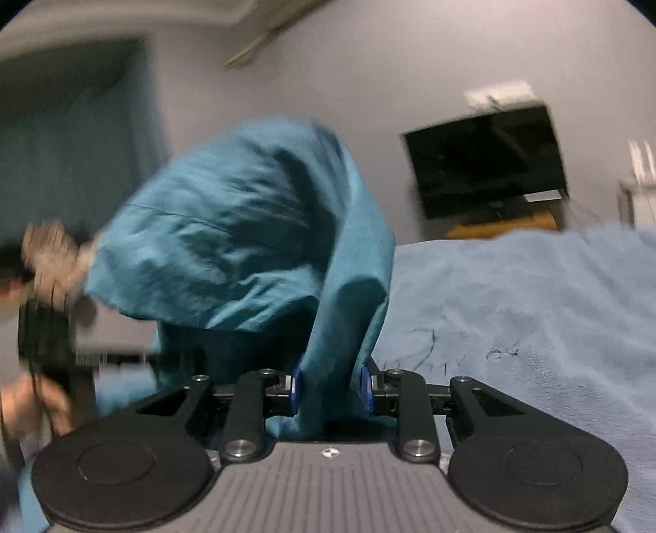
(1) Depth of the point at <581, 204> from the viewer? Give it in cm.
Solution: Approx. 117.3cm.
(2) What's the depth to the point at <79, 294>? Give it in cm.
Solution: Approx. 114.1cm.
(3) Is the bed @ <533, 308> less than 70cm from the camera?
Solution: Yep.
